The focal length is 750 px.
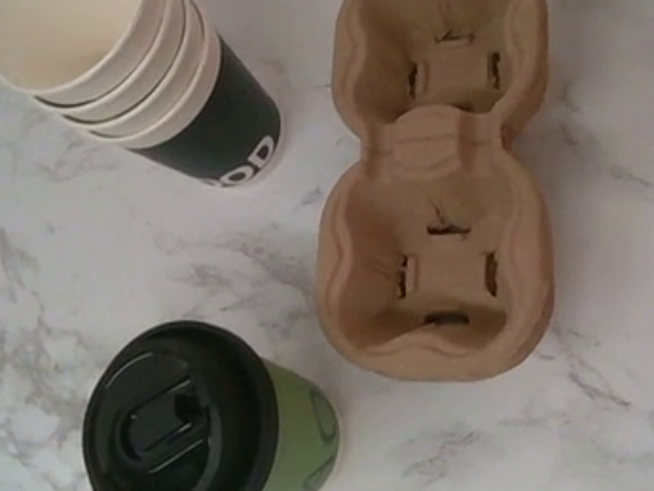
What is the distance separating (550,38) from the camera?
1.311ft

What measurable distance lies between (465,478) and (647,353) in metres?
0.10

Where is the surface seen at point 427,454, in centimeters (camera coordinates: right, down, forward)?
(5.0, 10.3, 36.8)

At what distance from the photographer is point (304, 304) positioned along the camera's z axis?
419mm

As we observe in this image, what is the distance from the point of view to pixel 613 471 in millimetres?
331

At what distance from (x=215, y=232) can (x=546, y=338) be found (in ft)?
0.68

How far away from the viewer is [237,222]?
0.45m

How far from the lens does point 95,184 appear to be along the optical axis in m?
0.51

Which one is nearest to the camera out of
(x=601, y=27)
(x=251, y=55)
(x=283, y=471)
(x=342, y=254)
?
(x=283, y=471)

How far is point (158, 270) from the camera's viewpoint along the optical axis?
469 mm

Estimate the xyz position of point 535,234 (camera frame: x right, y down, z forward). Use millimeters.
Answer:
(88, -5, 311)

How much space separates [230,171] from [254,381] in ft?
0.53

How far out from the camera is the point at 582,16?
395 mm

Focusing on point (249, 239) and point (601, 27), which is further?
point (249, 239)

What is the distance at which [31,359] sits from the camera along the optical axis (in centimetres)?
49.4

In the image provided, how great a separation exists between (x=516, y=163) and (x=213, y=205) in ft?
0.69

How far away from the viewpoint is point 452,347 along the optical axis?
31.5 centimetres

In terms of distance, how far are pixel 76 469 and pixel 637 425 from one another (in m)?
0.32

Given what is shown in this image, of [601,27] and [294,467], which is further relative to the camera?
[601,27]

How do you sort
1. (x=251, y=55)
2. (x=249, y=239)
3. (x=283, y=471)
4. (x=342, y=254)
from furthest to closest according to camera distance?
(x=251, y=55) > (x=249, y=239) > (x=342, y=254) > (x=283, y=471)

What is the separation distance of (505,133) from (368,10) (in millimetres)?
105

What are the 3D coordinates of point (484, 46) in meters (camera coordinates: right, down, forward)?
(0.084, -0.105, 0.391)
